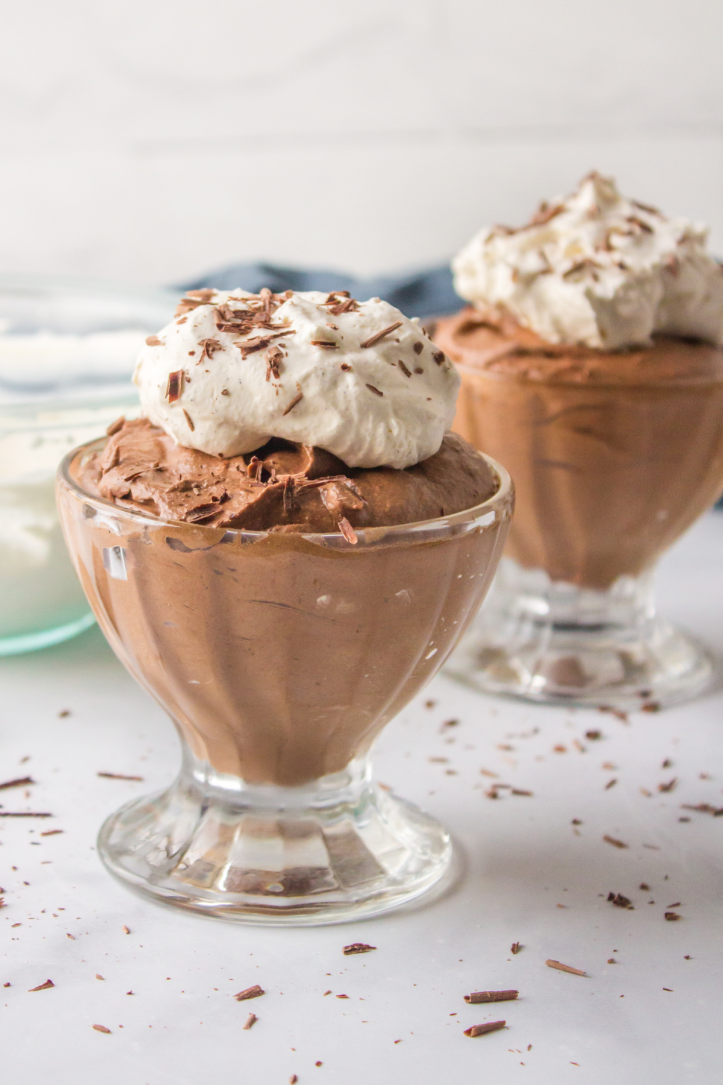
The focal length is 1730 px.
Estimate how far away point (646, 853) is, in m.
0.39
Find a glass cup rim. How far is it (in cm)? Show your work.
Position in the image: (321, 537)
Edges: (58, 478), (510, 508)
Size in pixels = sqrt((510 - 58)**2 + (508 - 478)**2) = 453 px
Real size ~ 8.9 cm
Distance = focal length * real size / size in pixels = 1730 * 8.9 / 453 = 34.0 cm
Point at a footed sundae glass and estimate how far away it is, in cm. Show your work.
Position in the image: (279, 698)
Edges: (275, 531), (282, 922)
Size in pixels = sqrt((282 - 275)**2 + (922 - 531)**2) = 391 px
Real size ~ 7.8 cm
Distance = focal length * real size / size in pixels = 1730 * 7.8 / 391 = 34.5 cm
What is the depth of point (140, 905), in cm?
35.4
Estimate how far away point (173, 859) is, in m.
0.36
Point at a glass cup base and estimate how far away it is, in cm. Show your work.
Position in the image: (276, 850)
Edges: (97, 840), (449, 853)
Size in pixels = sqrt((449 - 97)**2 + (853 - 840)**2) = 352 px
Real size ~ 7.4 cm
Distance = focal length * real size / size in pixels = 1730 * 7.4 / 352 = 36.4 cm
